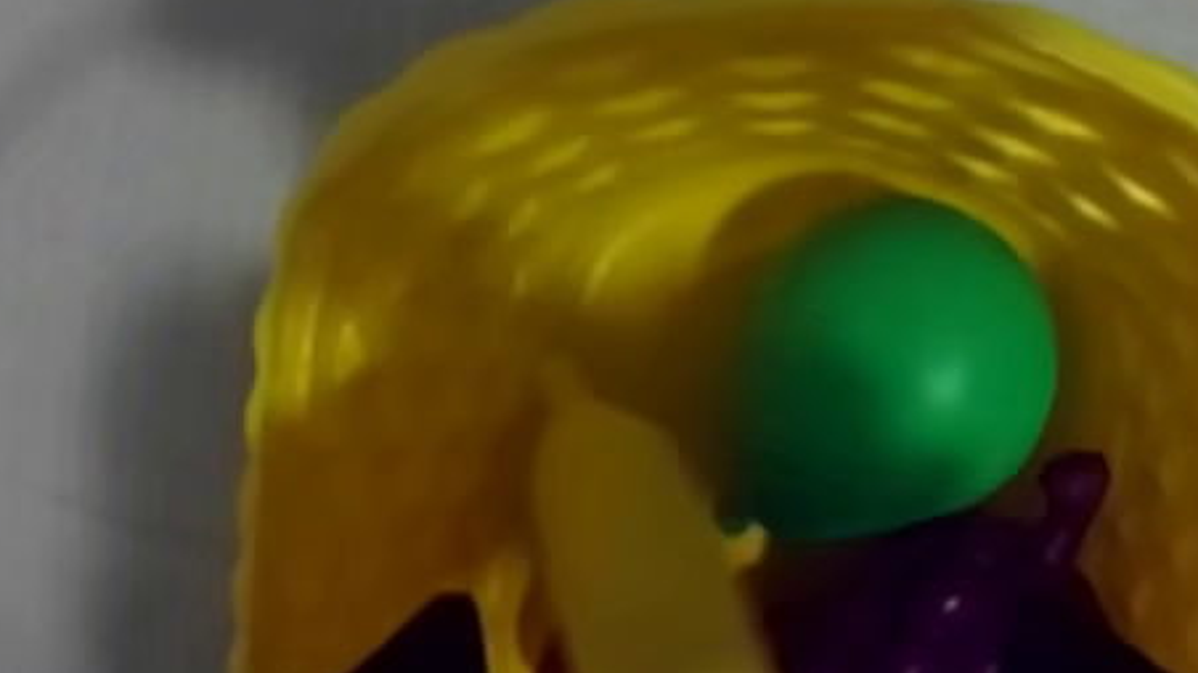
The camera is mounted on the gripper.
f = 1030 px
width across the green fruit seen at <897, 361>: 6.7 centimetres.
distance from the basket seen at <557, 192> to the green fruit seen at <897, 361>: 7.7 centimetres.
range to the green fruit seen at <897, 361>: 20.4 centimetres.
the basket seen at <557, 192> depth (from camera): 20.7 centimetres.
